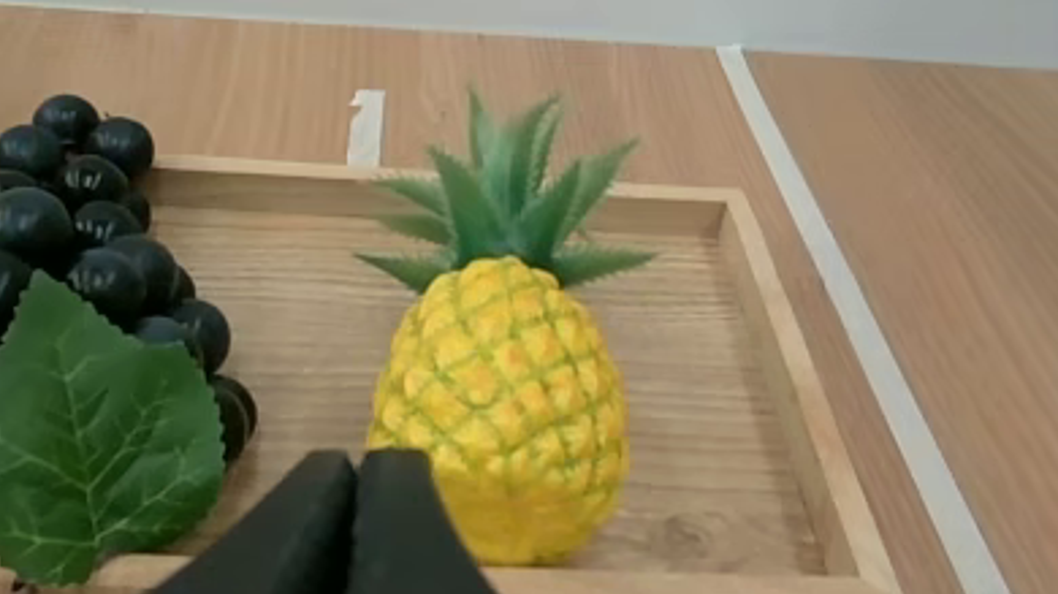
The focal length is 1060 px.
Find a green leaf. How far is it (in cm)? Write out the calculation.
Location: (90, 435)
Opposite edges: (24, 580), (144, 340)
Apparent size = √((144 − 24)² + (580 − 340)²) = 268 px
True size ≈ 5.2 cm
Depth = focal length × true size / apparent size = 1060 × 5.2 / 268 = 20.6 cm
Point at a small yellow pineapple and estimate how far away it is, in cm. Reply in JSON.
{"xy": [500, 397], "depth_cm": 21.3}
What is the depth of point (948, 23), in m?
0.49
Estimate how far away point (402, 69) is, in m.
0.46
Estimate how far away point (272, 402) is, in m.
0.28
